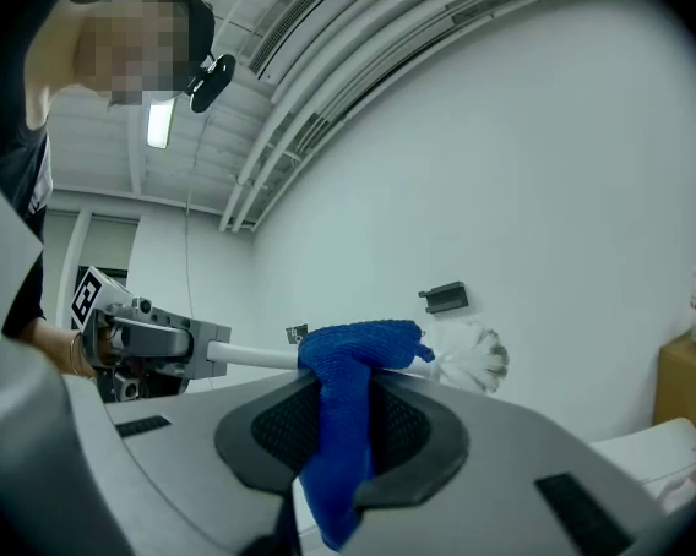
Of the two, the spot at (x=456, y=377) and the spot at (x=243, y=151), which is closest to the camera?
The spot at (x=456, y=377)

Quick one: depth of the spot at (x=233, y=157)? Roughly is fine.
1.6 meters

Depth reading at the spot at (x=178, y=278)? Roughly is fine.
1.7 meters

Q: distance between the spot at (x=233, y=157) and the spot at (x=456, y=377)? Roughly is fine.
2.4 meters

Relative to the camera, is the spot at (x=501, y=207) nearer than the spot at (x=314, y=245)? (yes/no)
Yes

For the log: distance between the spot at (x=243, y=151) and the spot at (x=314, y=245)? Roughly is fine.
1.4 meters

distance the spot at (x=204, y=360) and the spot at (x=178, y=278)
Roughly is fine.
2.4 meters

